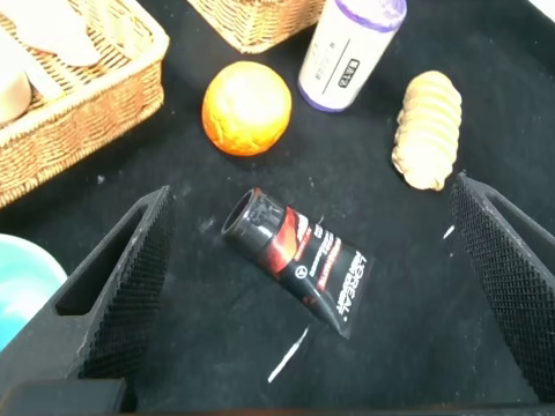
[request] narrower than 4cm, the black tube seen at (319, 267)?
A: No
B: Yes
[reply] A
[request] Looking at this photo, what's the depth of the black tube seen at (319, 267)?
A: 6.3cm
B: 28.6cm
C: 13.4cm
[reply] B
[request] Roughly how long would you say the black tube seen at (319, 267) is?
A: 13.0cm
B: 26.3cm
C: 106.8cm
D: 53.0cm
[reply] A
